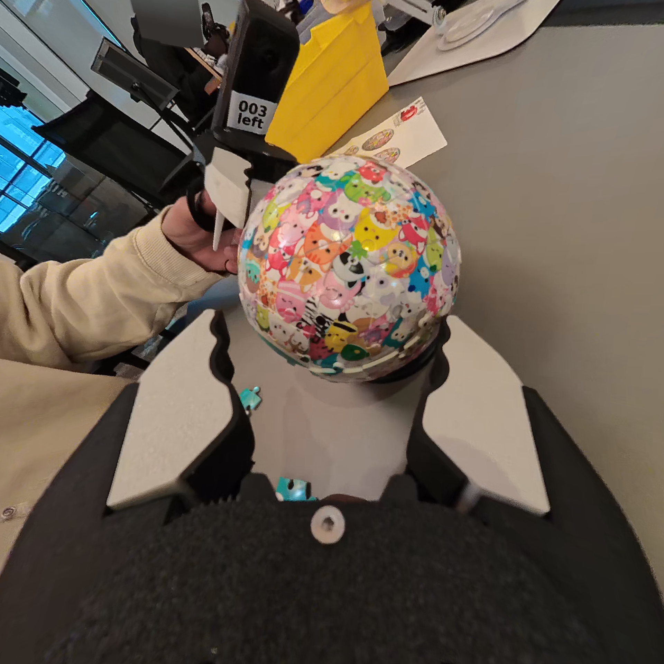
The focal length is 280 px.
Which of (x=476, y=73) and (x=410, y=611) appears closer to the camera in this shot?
(x=410, y=611)

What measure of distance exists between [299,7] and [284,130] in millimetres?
537

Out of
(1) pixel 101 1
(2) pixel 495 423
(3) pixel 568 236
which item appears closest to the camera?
(2) pixel 495 423

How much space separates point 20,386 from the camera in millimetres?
285

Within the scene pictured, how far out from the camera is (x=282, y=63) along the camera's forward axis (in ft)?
0.71

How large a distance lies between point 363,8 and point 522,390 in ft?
1.76

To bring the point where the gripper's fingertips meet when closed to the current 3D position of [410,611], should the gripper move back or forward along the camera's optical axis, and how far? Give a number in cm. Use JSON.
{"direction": "back", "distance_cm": 10.3}

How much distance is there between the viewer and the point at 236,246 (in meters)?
0.26

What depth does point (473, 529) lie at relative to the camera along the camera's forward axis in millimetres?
49

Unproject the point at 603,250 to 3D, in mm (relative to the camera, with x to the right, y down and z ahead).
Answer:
(165, -49, 169)

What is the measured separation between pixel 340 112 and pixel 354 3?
0.383 ft

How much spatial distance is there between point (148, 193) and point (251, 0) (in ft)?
3.77

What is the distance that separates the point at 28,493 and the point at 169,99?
6.427 feet

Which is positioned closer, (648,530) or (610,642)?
(610,642)

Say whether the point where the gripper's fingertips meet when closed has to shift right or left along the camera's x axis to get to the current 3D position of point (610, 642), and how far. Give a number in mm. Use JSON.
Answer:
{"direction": "right", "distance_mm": 41}

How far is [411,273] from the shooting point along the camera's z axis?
0.12m

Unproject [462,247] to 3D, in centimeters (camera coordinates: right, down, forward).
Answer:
(10.6, -6.9, 22.5)

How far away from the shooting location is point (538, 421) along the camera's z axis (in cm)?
7.3

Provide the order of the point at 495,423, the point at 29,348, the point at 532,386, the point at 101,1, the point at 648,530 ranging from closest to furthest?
the point at 495,423 → the point at 648,530 → the point at 532,386 → the point at 29,348 → the point at 101,1

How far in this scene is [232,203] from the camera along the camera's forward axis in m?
0.16

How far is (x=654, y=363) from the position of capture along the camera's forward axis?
0.437ft

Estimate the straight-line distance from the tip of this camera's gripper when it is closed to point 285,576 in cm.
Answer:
11.1

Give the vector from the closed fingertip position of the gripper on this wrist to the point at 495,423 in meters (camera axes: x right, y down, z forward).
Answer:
(0.043, 0.034, -0.071)

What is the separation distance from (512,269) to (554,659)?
0.20 m

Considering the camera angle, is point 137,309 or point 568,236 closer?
point 568,236

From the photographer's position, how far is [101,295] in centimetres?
34.0

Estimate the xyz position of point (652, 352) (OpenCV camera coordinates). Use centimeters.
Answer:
(15.6, 1.0, 13.5)
